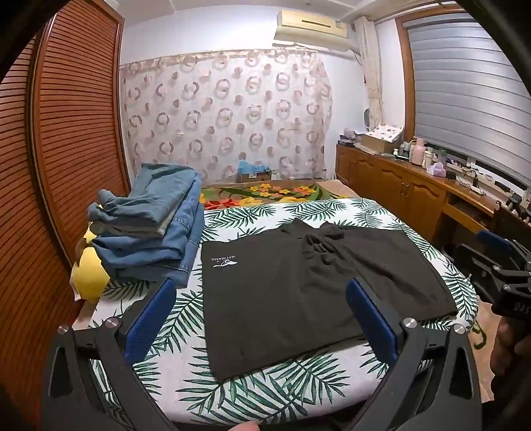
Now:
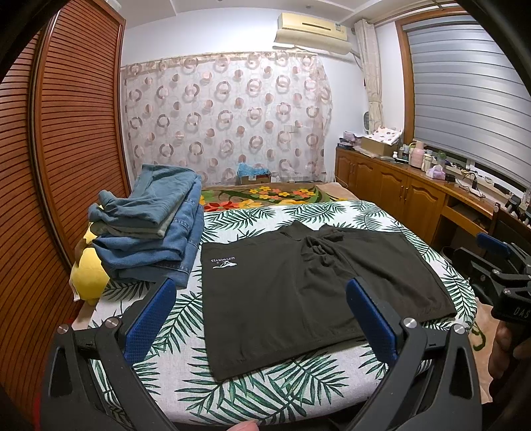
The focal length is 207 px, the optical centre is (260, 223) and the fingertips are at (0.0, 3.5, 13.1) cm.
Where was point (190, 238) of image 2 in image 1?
[190, 237]
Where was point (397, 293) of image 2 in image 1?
[398, 291]
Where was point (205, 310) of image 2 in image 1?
[206, 309]
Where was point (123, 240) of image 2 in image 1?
[123, 239]
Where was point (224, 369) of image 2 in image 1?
[224, 368]
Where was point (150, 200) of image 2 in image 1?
[149, 199]
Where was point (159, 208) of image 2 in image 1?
[159, 207]
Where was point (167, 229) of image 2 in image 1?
[167, 228]
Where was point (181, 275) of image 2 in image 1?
[181, 274]
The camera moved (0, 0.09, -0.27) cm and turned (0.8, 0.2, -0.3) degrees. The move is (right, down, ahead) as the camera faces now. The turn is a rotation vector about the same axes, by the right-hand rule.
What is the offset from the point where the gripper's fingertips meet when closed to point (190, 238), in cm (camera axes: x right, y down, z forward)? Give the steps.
In image 1: (190, 237)
Lens distortion: small
Corrected for the turn = (190, 237) rotated by (-0.8, -0.2, 0.3) degrees = (189, 240)
Shift in y = 240 - 238 = 2 px, too small to triangulate
Depth: about 34.7 cm
Right of the camera: about -12.2 cm
Down from the camera: about 2.6 cm
From the fingertips = (right, down, depth) - fingertips = (-12.2, 2.6, 34.7) - (0.0, 3.5, 13.1) = (-12.2, -0.9, 21.6) cm
Between the fingers? no
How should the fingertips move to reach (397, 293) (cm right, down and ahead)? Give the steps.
In image 1: (398, 291)
Lens distortion: too large to triangulate
Depth: about 24.3 cm
Right of the camera: about 20.3 cm
Down from the camera: about 10.4 cm
From the fingertips = (right, down, depth) - fingertips = (20.3, 10.4, 24.3) - (0.0, 3.5, 13.1) = (20.3, 6.9, 11.2) cm
Between the fingers? no
